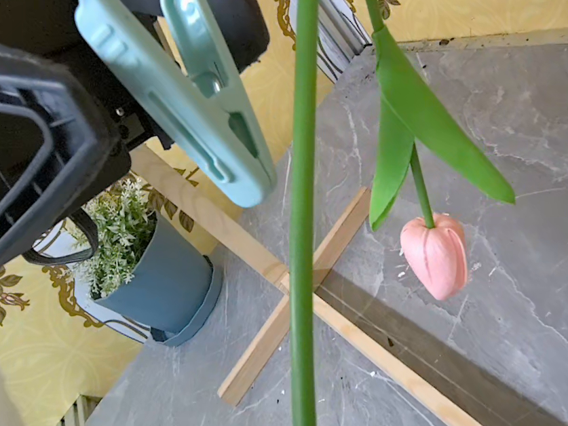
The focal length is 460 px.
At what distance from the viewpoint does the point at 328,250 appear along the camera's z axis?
0.521 meters

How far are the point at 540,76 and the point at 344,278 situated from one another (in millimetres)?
285

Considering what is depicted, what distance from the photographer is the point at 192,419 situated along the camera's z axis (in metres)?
0.539

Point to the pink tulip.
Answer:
(431, 255)

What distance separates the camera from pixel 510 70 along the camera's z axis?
1.672 feet

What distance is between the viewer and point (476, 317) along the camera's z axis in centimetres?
37.1

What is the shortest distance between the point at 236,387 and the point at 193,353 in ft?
0.444

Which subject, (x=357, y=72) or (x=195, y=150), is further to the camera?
(x=357, y=72)

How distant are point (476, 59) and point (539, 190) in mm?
227

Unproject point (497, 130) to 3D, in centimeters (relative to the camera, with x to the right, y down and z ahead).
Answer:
(22.4, -8.0, 47.1)

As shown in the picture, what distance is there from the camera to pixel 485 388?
33.4cm

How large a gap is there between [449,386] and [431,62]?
42.3 centimetres

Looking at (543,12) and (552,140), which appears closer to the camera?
(552,140)

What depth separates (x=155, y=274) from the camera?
1.930 ft

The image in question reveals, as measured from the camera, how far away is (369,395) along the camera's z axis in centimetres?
39.8

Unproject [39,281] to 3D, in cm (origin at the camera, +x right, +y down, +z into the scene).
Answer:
(-37.2, 9.7, 71.2)

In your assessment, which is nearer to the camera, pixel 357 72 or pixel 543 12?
pixel 543 12

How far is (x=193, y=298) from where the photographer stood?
2.061ft
